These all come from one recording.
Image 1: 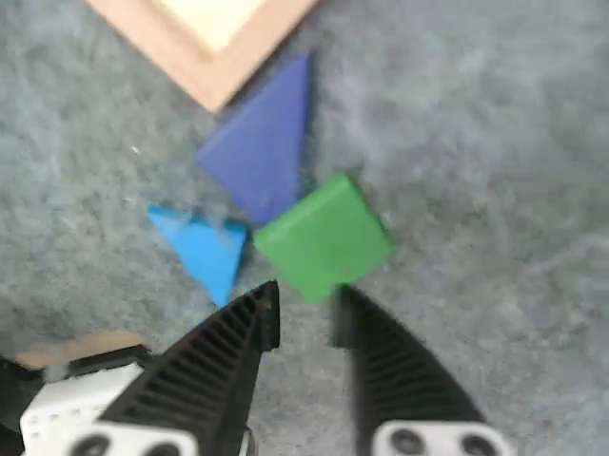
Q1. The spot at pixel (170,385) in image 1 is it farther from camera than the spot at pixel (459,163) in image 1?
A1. no

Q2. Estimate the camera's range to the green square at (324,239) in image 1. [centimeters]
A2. 13.9cm

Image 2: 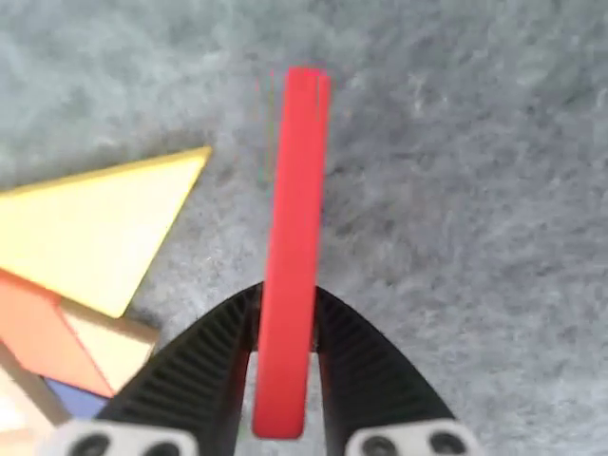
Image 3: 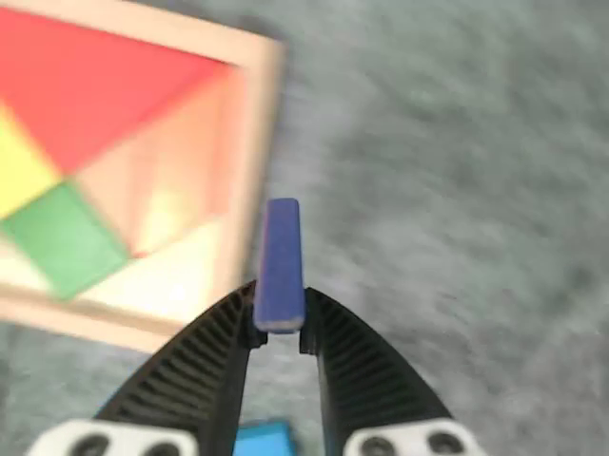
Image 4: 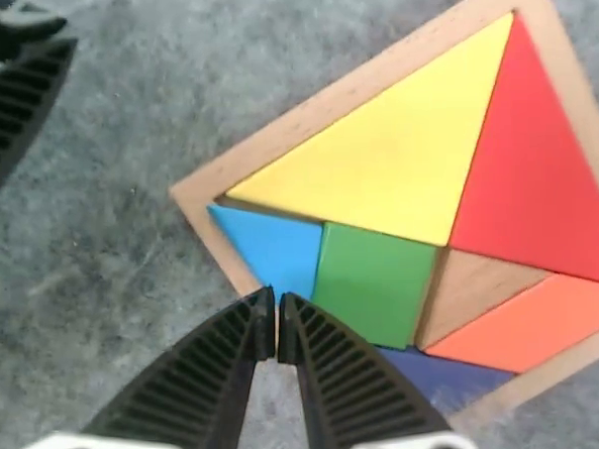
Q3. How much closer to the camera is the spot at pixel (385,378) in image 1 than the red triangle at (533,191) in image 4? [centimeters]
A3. 4.9cm

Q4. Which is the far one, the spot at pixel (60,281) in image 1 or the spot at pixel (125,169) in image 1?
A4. the spot at pixel (60,281) in image 1

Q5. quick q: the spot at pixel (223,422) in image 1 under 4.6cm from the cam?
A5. no

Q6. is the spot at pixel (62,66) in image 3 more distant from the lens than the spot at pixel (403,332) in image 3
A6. no

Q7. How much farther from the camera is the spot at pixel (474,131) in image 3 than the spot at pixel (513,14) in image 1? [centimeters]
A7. 2.7cm

